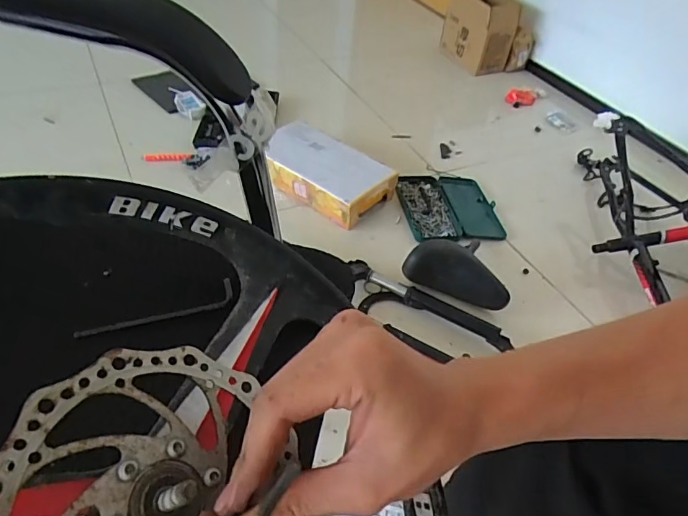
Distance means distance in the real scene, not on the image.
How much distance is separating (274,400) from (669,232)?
1220mm

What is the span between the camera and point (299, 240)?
1.108m

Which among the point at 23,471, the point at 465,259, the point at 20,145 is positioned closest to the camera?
the point at 23,471

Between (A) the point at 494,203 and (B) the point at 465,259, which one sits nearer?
(B) the point at 465,259

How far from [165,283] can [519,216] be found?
3.634 feet

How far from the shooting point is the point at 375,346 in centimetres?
19.3

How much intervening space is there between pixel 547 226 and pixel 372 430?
1296 mm

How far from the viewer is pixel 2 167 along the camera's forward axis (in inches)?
53.45

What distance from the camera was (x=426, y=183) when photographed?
1.307 meters

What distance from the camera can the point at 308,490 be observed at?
7.86 inches

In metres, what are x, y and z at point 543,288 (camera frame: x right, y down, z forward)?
(0.458, 0.071, 1.116)

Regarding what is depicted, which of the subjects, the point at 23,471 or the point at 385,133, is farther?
the point at 385,133

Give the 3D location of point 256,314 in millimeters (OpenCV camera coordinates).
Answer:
(-63, 41, 354)

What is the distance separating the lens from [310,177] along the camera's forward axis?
1283mm

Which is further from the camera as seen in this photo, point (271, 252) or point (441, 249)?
point (441, 249)

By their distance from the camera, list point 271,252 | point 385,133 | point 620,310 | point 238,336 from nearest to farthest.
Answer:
point 238,336
point 271,252
point 620,310
point 385,133

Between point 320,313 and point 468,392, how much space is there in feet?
0.586

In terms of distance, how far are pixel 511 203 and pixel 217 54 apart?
1150mm

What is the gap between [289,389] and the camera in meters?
0.188

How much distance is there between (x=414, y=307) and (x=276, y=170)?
0.483 m

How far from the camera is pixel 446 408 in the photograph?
0.216 m

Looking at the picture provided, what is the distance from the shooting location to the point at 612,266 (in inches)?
50.15

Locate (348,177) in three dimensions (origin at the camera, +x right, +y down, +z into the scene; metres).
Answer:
(0.011, -0.212, 1.280)
